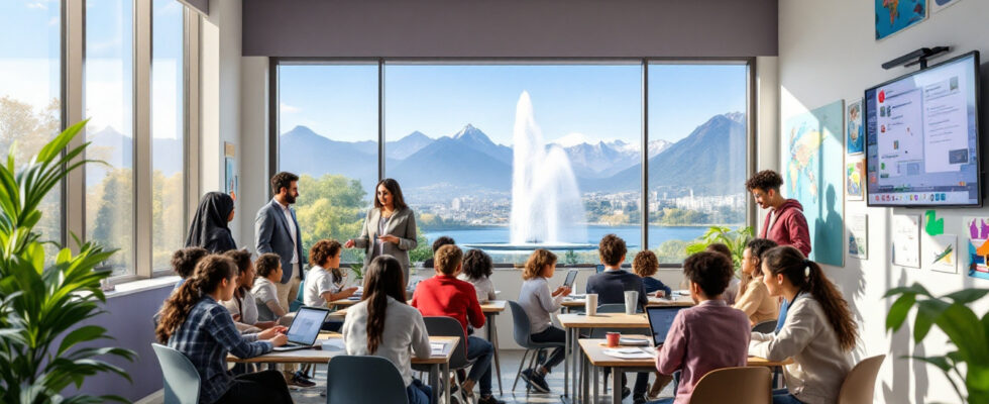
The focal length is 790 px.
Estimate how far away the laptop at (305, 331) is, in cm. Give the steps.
Endpoints: (275, 349), (329, 310)
Physical size ≈ 33.7 cm
Size in pixels = sqrt((329 - 275)^2 + (349 - 310)^2) = 67 px
Depth = focal length * physical size / size in pixels = 790 * 33.7 / 67 = 397.4 cm
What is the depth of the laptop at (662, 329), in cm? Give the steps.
Endpoints: (658, 306), (658, 346)
Physical size ≈ 19.6 cm
Size in pixels = 346 - 306 = 40 px
Depth = focal length * physical size / size in pixels = 790 * 19.6 / 40 = 387.1 cm
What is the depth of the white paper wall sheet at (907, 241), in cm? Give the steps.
Endpoints: (906, 214), (905, 267)
Physical size ≈ 33.5 cm
Size in pixels = sqrt((906 - 905)^2 + (267 - 214)^2) = 53 px
Depth = focal length * physical size / size in pixels = 790 * 33.5 / 53 = 499.3 cm
